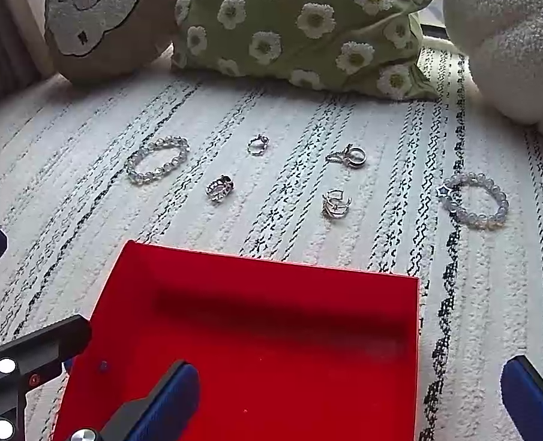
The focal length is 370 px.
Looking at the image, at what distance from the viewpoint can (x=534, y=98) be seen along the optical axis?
1.040 ft

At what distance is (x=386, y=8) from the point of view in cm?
36.8

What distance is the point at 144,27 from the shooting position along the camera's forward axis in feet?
1.70

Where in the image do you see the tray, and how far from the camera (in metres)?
[279,275], 0.238 metres

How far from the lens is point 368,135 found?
38.5 centimetres

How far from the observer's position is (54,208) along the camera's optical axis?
39.1 cm

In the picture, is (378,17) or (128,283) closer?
(128,283)

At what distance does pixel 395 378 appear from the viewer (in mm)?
216

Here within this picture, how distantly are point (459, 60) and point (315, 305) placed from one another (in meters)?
0.49

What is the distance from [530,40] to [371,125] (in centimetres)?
20.9

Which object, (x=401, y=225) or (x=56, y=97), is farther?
(x=56, y=97)

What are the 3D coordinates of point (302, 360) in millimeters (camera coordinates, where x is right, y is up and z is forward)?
(19, -94, 236)

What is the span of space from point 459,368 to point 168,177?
12.94 inches

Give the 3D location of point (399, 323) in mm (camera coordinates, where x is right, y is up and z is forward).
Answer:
(87, -71, 235)

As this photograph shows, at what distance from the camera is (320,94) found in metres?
0.45

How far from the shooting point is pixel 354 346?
0.775ft

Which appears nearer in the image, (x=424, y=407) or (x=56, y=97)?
(x=424, y=407)

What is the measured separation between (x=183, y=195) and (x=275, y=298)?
162 mm
